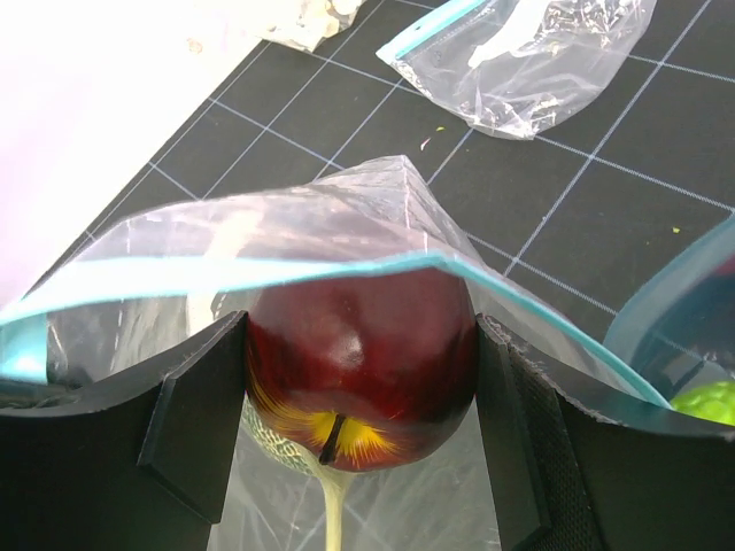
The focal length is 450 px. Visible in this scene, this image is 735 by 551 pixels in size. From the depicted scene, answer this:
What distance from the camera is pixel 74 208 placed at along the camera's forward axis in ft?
1.785

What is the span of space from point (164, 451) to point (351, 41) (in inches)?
20.56

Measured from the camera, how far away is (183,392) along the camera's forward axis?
0.091 meters

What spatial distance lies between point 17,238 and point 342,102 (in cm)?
41.1

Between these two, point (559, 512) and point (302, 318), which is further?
point (302, 318)

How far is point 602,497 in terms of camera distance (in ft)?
0.218

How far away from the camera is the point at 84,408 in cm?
6.9

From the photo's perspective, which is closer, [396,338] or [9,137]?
[396,338]

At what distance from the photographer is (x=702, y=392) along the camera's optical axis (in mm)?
235

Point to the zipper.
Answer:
[287, 274]

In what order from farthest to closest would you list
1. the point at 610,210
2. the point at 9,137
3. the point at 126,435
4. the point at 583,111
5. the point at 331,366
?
1. the point at 9,137
2. the point at 583,111
3. the point at 610,210
4. the point at 331,366
5. the point at 126,435

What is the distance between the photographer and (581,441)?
72 millimetres

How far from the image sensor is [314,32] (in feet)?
1.648

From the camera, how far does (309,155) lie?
17.94 inches

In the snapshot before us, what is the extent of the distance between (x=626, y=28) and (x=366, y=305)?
0.401 m

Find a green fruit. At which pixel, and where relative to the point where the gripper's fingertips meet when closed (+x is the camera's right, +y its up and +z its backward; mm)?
[708, 402], offset (174, -47, -76)

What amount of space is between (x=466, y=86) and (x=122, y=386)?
1.315ft

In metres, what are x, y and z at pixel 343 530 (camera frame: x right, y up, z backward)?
(-0.017, -0.172, -0.300)

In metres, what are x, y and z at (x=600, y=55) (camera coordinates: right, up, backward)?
(0.195, 0.185, -0.376)

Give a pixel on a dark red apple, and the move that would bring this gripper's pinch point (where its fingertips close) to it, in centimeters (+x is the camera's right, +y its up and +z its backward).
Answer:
(363, 333), offset (0.1, 0.3, 3.7)
